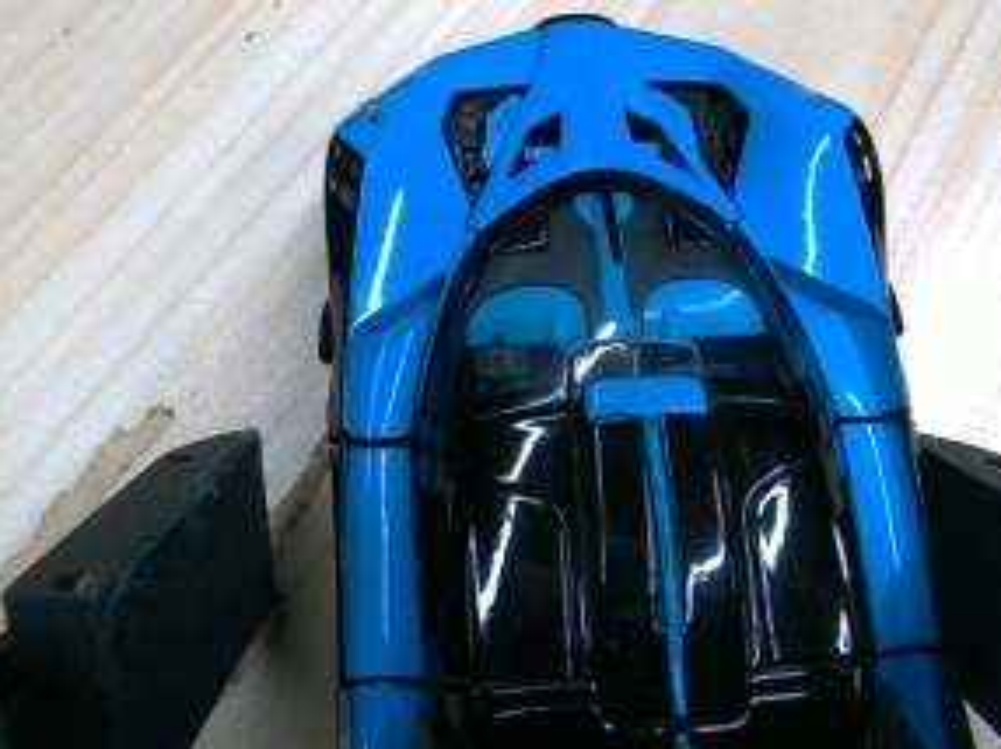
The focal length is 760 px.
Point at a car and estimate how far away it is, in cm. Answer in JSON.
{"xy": [645, 656], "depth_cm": 6.4}
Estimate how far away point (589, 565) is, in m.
0.066
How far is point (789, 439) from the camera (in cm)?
8.0
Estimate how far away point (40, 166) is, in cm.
12.0
